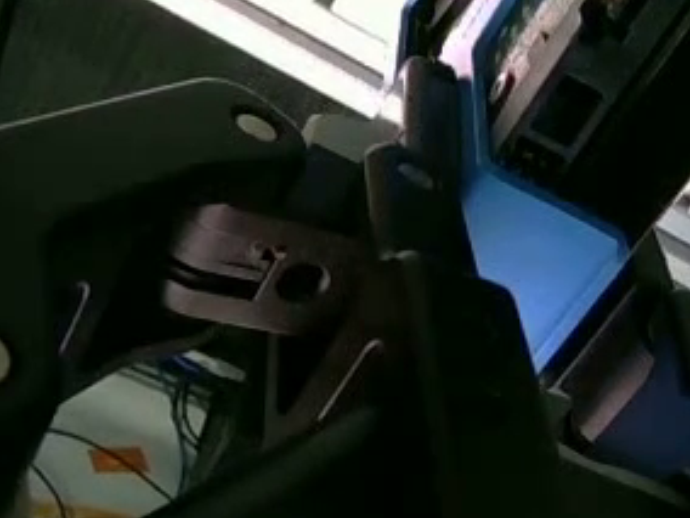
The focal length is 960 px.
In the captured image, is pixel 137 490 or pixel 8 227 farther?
pixel 137 490

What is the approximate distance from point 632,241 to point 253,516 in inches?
3.06

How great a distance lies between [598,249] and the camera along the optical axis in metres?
0.129

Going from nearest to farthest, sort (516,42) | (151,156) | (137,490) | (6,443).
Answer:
(6,443) < (151,156) < (516,42) < (137,490)

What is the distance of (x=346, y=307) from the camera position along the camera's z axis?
115 millimetres

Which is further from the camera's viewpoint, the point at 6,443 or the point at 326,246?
the point at 326,246

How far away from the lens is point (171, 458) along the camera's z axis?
1.530m

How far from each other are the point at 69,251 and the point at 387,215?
0.035m

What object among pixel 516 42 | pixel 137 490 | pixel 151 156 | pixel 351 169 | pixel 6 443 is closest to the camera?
pixel 6 443

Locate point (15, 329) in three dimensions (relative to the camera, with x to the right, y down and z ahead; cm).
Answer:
(-2.5, 0.5, 7.6)

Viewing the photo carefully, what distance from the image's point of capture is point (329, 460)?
80mm

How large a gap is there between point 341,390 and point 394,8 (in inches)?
13.79

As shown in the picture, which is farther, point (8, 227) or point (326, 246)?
point (326, 246)

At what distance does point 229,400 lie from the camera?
1331 mm

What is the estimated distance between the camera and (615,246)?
0.423 ft

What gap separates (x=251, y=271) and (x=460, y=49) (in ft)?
0.251

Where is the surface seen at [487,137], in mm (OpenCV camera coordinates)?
(20, -17, 136)

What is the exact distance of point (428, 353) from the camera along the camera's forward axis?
0.284 feet

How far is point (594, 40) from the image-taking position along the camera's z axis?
4.74 inches

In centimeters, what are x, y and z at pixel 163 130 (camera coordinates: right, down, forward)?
(-1.9, -1.4, 10.4)

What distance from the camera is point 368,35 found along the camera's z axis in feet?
1.429

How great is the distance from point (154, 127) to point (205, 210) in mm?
10
